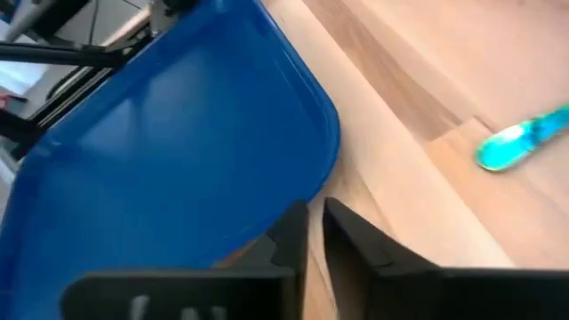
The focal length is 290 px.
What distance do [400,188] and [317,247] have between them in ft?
0.207

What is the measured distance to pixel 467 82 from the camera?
185mm

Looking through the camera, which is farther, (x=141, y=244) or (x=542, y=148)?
(x=141, y=244)

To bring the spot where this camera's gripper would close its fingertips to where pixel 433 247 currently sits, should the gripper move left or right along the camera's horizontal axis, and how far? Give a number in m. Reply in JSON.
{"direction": "right", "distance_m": 0.069}

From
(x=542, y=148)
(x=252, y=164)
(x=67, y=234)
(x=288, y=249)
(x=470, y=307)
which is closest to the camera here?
(x=470, y=307)

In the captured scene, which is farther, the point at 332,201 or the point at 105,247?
the point at 105,247

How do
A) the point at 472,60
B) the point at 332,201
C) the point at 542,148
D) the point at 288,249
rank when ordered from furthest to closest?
1. the point at 472,60
2. the point at 542,148
3. the point at 332,201
4. the point at 288,249

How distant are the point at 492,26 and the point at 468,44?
0.061 feet

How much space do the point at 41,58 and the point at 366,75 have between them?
1.431ft

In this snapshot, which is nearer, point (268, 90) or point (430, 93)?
point (430, 93)

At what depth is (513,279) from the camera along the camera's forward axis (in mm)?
35

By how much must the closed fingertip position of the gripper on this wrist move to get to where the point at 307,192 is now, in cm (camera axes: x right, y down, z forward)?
(0.4, 0.2, 9.5)

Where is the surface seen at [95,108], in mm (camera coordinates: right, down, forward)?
(-242, -71, 367)

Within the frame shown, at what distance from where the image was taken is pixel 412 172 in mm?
177

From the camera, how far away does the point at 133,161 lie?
0.306m

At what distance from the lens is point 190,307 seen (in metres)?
0.037

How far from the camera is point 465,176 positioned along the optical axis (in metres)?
0.162

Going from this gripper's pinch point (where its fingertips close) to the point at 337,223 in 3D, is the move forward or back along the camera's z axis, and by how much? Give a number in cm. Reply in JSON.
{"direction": "back", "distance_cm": 2.1}

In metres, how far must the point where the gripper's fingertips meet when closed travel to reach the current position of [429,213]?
0.089

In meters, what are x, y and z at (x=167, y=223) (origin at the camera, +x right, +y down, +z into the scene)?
(-0.104, 0.052, 0.254)

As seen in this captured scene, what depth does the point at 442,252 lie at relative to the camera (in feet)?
0.502

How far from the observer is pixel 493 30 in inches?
7.49

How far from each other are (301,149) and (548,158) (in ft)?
0.474

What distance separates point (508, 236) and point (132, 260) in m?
0.277

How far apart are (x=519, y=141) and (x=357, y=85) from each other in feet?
0.362

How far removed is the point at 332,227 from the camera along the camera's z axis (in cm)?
9.2

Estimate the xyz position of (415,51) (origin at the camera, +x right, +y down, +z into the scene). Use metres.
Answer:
(0.095, -0.083, 0.213)
